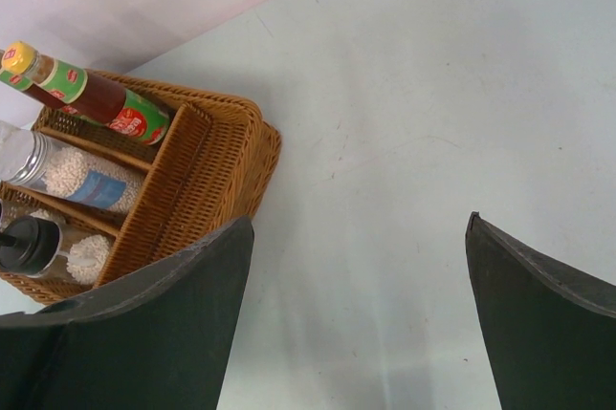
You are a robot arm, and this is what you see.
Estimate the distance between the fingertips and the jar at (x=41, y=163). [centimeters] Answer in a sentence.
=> The separation between the fingertips and the jar at (x=41, y=163) measures 42 centimeters.
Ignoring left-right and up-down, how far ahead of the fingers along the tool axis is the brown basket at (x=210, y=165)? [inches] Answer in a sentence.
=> To be level with the brown basket at (x=210, y=165), the gripper must still advance 10 inches.
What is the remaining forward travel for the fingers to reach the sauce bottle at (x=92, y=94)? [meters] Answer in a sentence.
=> Measured along the approach axis, the fingertips are short of the sauce bottle at (x=92, y=94) by 0.28 meters.
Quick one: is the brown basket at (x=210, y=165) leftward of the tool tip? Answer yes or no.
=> Yes.
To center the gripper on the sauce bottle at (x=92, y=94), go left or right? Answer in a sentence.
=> To grasp the sauce bottle at (x=92, y=94), the jaws have to slide left.
